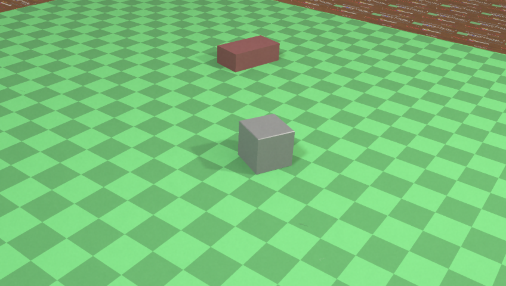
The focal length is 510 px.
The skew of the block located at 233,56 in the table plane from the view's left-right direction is 40°.
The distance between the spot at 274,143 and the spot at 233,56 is 19.9 cm.
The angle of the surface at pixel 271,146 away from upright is 0°.
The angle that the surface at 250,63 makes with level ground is 90°.
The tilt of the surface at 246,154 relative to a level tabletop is 90°.
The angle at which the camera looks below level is 31°.
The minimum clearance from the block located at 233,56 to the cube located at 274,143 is 15.9 cm.
